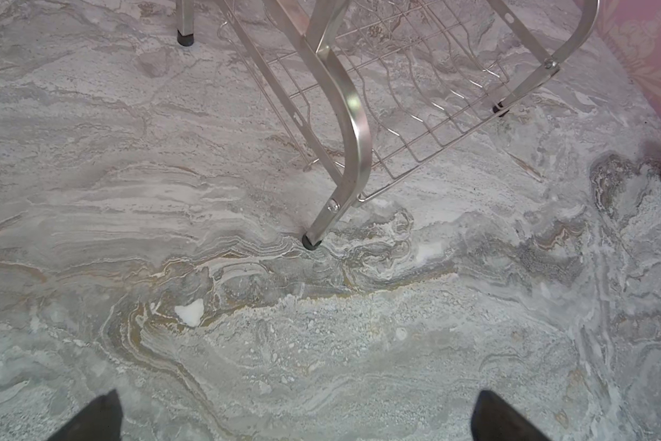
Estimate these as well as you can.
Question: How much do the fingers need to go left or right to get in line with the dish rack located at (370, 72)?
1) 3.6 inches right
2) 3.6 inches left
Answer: 1

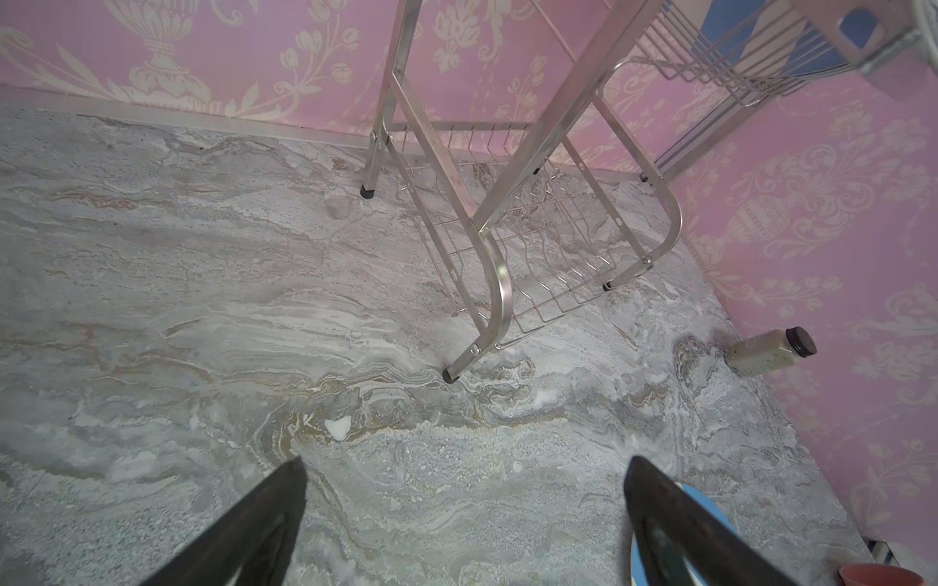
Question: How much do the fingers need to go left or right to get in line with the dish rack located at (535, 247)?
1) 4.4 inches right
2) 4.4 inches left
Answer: 1

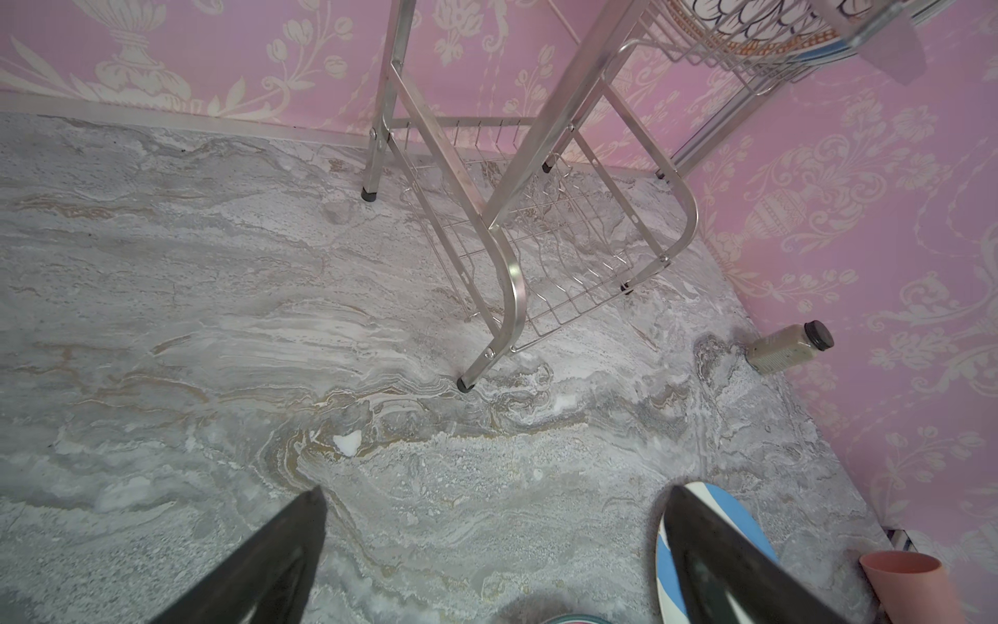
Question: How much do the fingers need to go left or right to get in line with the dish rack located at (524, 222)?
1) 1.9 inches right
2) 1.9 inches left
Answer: 1

